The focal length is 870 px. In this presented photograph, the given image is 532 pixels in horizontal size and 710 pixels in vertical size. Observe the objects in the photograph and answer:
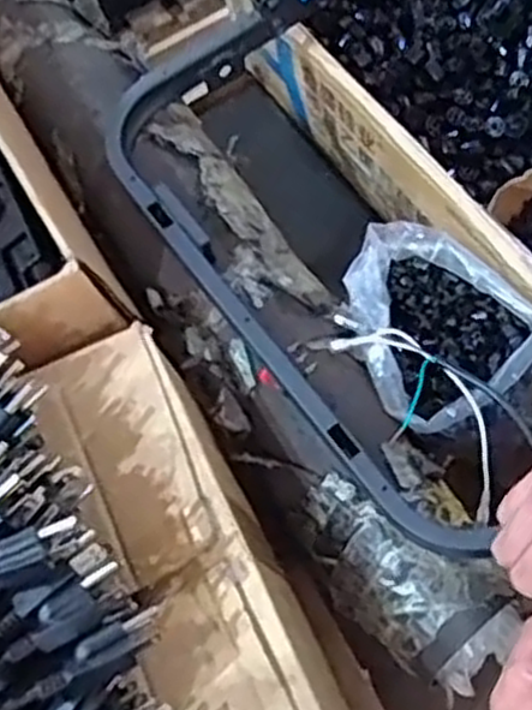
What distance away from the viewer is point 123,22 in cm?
201.2

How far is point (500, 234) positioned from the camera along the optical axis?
69.2cm

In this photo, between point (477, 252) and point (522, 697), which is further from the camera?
point (477, 252)

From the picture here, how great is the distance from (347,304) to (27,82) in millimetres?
383

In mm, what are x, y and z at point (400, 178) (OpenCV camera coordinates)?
(123, -160, 775)

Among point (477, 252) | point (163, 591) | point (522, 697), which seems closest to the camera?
point (522, 697)

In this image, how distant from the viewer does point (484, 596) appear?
57.7 cm

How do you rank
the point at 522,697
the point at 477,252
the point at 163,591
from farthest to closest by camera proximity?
1. the point at 477,252
2. the point at 163,591
3. the point at 522,697

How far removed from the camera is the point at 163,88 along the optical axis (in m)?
0.748

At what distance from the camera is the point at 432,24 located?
92.0cm

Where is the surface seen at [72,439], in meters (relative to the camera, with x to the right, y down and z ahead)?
(-0.127, 0.056, 0.626)

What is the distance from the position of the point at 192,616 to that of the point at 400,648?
0.144 m

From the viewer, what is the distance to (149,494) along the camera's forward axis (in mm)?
604

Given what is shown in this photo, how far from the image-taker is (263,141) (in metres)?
1.047

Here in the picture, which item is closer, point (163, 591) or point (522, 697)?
point (522, 697)

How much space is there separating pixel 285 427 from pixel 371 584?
13.1cm

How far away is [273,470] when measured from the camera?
65.7 centimetres

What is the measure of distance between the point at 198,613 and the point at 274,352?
0.183 m

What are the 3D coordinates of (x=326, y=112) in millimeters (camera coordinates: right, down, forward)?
(61, -239, 851)

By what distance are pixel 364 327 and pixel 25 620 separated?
12.57 inches

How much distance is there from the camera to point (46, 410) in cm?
63.8

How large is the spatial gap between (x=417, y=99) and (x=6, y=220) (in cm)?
42.6
